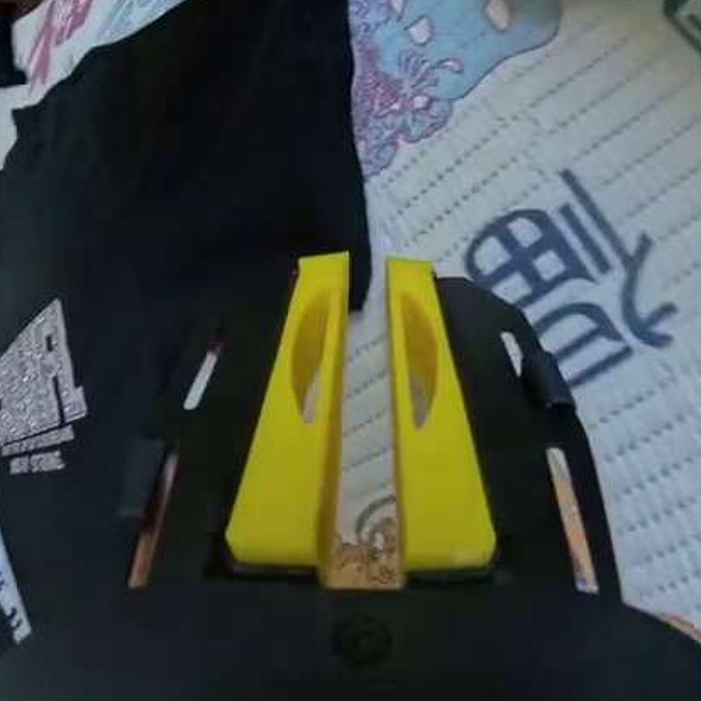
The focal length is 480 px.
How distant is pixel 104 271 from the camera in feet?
1.14

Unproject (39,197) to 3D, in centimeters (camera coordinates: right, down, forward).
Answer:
(-34.0, -15.3, 43.4)

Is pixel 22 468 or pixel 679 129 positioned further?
pixel 22 468

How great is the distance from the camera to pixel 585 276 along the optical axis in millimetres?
165

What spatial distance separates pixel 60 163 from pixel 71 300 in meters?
0.14

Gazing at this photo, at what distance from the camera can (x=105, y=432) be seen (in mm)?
371

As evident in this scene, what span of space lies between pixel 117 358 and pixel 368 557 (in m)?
0.24

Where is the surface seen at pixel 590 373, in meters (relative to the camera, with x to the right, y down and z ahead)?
(0.090, 0.011, 0.168)

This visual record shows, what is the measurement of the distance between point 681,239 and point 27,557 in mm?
809

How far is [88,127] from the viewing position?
1.172 feet

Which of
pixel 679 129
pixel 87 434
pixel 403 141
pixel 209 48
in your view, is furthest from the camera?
pixel 87 434

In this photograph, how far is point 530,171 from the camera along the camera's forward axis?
17.2cm

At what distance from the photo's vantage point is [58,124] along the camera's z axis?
404mm

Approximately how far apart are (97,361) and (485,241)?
1.075 ft

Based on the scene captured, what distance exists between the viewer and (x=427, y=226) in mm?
198

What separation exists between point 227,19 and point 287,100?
0.09 metres

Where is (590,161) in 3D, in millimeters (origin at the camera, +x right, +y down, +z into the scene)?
(94, -70, 160)

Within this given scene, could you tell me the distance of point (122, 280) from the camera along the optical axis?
32.8 centimetres

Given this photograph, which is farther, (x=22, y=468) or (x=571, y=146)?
(x=22, y=468)

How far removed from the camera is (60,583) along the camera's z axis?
19.86 inches

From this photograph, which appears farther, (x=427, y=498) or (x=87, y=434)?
(x=87, y=434)

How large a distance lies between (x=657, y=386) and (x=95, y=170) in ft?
1.38

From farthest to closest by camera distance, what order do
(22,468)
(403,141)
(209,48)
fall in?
(22,468)
(209,48)
(403,141)
